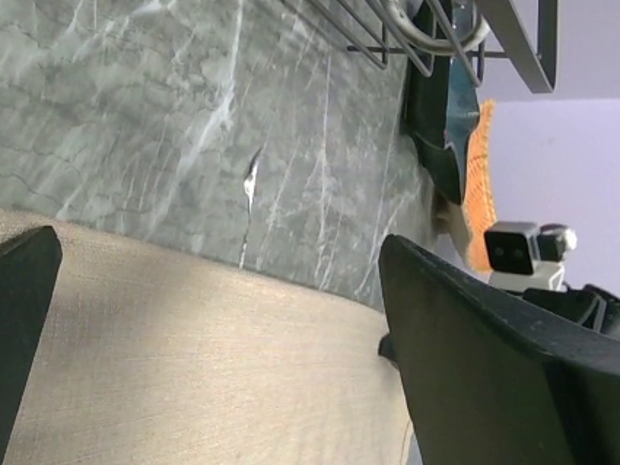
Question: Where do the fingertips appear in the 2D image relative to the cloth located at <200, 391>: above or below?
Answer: above

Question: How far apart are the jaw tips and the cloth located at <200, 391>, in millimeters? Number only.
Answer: 101

